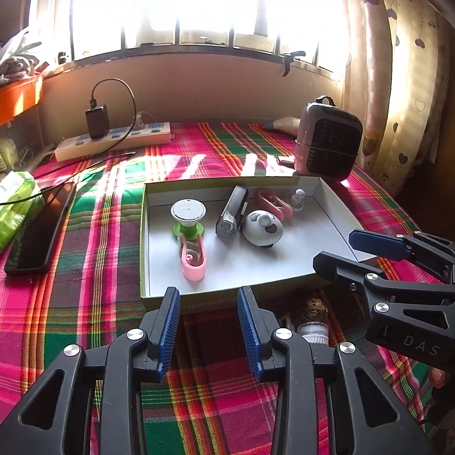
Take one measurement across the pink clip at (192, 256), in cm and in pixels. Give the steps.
True size ≈ 2.2 cm
Edge pixels: (181, 258), (205, 254)
Size in pixels = √((205 - 181)² + (258 - 254)²) = 24 px
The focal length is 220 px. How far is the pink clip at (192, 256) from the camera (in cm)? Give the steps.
Distance = focal length × true size / size in pixels = 220 × 2.2 / 24 = 20.2 cm
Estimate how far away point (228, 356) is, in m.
0.147
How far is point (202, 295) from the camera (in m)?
0.147
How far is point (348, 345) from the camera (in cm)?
6.3
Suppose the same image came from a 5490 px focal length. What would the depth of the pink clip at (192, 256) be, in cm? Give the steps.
Distance = focal length × true size / size in pixels = 5490 × 2.2 / 24 = 503.3 cm
